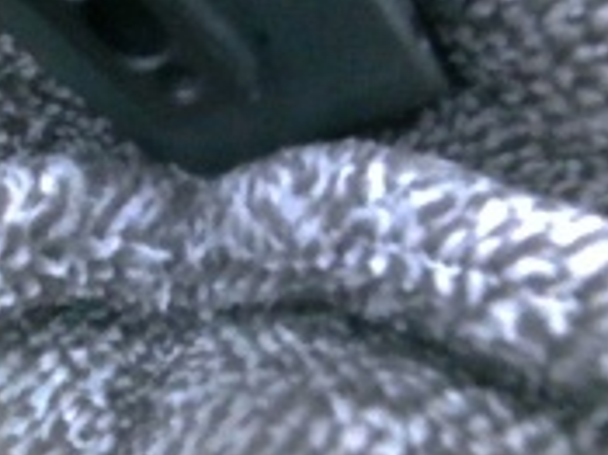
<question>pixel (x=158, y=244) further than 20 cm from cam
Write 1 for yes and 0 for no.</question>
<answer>0</answer>
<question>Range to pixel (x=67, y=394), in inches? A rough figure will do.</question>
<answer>2</answer>
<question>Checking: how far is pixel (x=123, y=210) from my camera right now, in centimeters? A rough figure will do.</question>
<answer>6</answer>
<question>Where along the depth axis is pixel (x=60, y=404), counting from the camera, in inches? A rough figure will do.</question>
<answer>2</answer>
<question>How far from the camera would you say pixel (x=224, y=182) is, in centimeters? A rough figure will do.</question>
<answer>6</answer>
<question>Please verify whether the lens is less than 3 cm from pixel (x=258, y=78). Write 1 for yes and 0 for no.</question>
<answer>0</answer>
